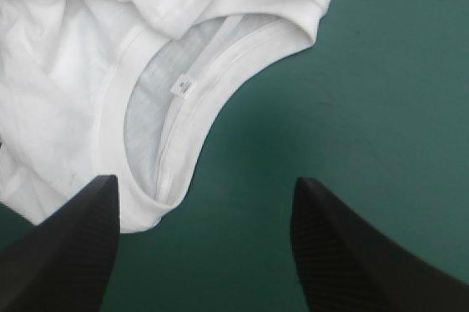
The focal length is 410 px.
My fingers need to get to the cloth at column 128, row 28. Left or right, up or down, forward or back, by how much each (millimetres)? Leave out the unit. Use signs: + is right and down and forward. Answer: -53, -15, 191
Verify: TCP axis passes within 40 millimetres of the small white label. Write 1 for yes and 0 for no. Answer: 1
From the tips of the fingers, how far forward along the approach axis is the small white label (millimetres)? Leave out the unit. Answer: 173
